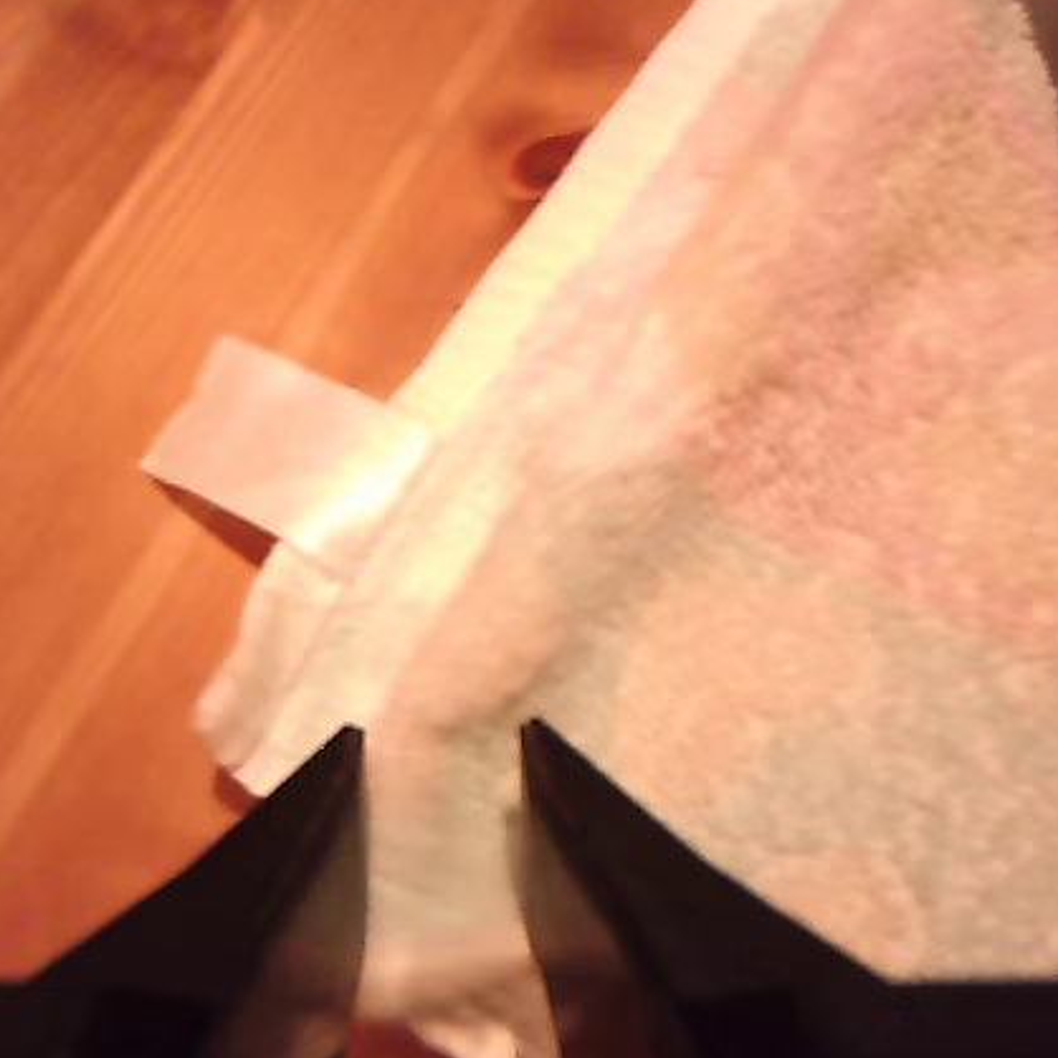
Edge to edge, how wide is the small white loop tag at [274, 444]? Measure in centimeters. Probably around 2.8 centimeters.
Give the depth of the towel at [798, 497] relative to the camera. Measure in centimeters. Roughly 17.4 centimeters.
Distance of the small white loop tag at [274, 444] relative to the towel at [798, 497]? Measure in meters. Straight line: 0.086 meters.
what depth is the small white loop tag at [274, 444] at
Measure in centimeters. 19.7 centimeters from the camera.
